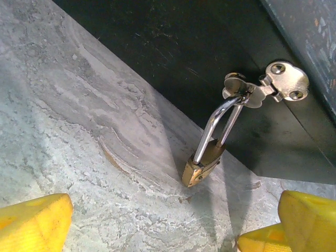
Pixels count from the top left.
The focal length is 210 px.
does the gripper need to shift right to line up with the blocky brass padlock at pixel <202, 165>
yes
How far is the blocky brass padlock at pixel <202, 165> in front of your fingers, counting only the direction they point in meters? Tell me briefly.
Approximately 0.033 meters.
